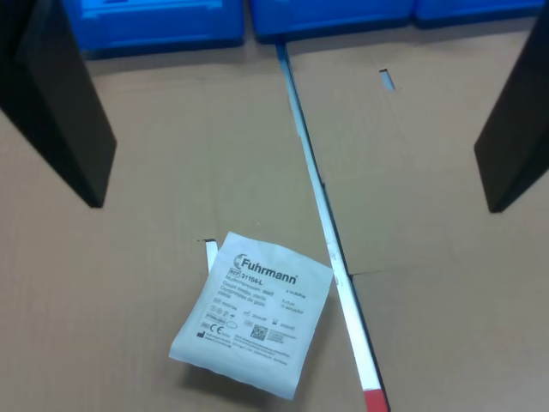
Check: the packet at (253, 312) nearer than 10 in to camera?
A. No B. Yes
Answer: A.
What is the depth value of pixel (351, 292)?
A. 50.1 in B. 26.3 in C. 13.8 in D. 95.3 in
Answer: C.
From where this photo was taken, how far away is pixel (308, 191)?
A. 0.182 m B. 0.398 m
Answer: B.
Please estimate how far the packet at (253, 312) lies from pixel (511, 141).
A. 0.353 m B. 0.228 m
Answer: B.
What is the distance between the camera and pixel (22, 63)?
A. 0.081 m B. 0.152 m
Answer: A.
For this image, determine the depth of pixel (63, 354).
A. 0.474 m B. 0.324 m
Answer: B.
